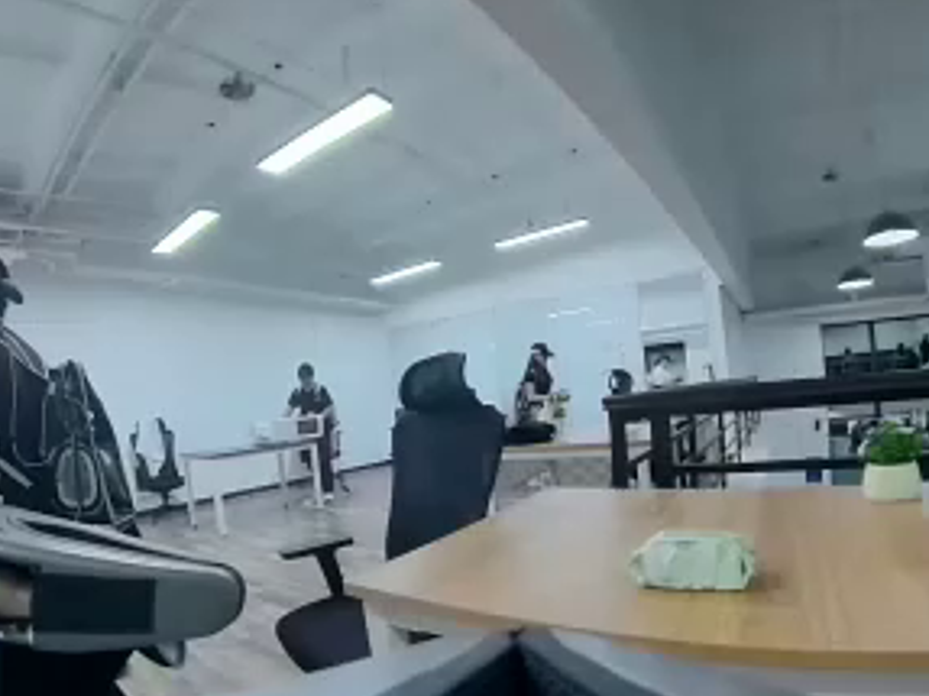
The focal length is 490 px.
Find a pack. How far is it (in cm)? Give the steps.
Location: (697, 564)
Edges: (632, 561), (755, 561)
Apparent size = 755 - 632 = 123 px
Physical size ~ 16.9 cm
Depth = focal length * physical size / apparent size = 490 * 16.9 / 123 = 67.3 cm
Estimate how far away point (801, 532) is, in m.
0.797
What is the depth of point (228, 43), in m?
2.723
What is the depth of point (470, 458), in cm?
142.6
